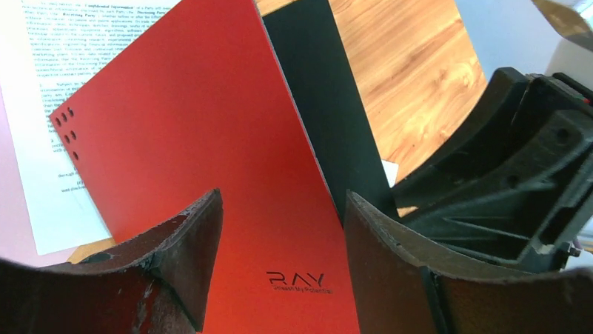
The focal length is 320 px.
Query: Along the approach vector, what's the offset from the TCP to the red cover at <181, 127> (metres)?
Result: About 0.044 metres.
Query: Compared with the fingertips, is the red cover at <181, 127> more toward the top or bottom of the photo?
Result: Top.
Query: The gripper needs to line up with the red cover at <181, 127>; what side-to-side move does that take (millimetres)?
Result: 56 millimetres to the left.
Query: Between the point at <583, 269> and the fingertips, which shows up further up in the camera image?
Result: The fingertips.
